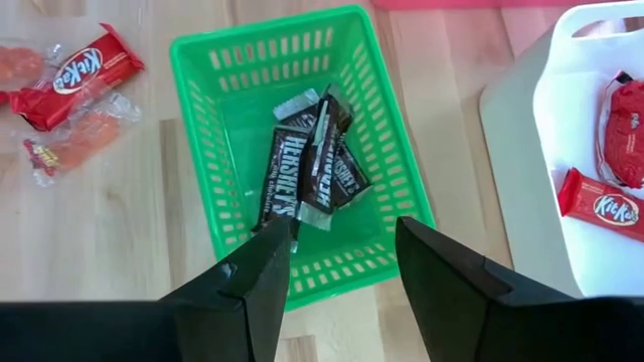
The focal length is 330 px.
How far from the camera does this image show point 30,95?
0.676 ft

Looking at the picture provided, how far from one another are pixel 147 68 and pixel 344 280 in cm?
19.3

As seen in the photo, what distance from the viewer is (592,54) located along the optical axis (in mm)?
230

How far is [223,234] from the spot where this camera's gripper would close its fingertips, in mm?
84

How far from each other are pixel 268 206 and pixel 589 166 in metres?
0.24

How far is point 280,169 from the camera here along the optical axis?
0.693ft

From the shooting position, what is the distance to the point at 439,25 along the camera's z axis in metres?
0.26

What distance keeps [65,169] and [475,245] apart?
11.06 inches

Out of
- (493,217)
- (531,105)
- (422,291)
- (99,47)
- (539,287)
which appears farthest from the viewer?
(493,217)

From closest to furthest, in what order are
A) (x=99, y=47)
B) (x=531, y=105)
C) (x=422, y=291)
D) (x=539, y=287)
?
(x=539, y=287)
(x=422, y=291)
(x=531, y=105)
(x=99, y=47)

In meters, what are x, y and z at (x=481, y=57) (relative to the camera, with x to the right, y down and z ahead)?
(0.127, -0.096, 0.256)

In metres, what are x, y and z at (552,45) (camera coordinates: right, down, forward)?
(0.123, -0.071, 0.172)

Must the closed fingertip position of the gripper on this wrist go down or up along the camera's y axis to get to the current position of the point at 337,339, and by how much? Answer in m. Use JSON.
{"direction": "down", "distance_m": 0.086}

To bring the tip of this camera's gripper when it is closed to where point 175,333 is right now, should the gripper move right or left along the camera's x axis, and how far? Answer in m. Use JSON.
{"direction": "left", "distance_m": 0.027}

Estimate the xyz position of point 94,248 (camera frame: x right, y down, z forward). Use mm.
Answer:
(-144, 44, 206)

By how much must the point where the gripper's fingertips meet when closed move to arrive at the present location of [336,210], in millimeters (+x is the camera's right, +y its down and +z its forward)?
(0, 3, 115)

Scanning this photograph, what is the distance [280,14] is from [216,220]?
165 millimetres

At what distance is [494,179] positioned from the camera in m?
0.24

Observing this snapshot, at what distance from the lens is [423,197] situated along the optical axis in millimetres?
175

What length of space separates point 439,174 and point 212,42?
17.3cm

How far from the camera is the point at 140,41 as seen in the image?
228 mm

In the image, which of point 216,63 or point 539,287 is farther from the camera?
point 216,63

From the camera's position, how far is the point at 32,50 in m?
0.21

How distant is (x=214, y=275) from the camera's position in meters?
0.07

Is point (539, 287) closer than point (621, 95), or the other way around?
point (539, 287)

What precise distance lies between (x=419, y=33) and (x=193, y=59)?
17.0cm

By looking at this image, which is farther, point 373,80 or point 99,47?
point 99,47
